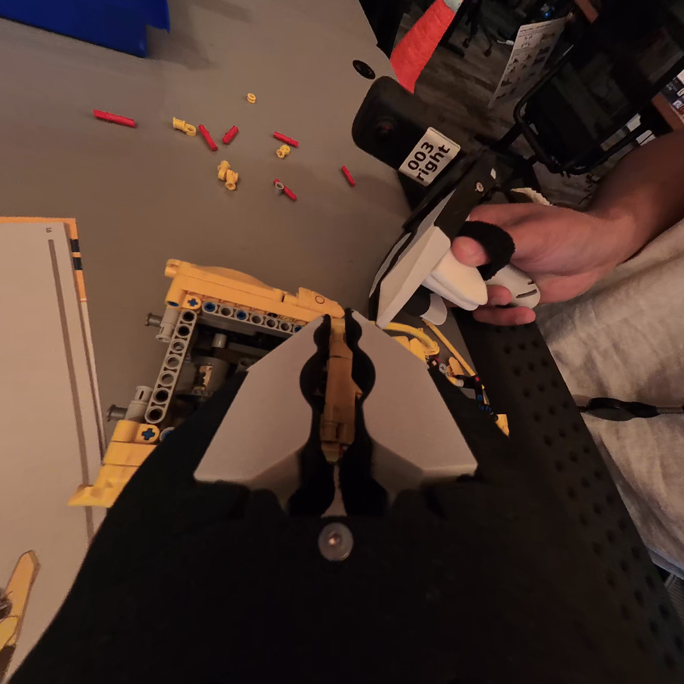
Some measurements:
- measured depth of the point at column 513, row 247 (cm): 17.1
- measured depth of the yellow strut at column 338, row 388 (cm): 14.5
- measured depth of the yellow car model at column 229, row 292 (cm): 15.1
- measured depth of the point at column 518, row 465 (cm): 6.7
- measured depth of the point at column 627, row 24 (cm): 129.6
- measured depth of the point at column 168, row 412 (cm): 12.8
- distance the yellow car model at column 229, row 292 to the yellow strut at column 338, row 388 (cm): 7.6
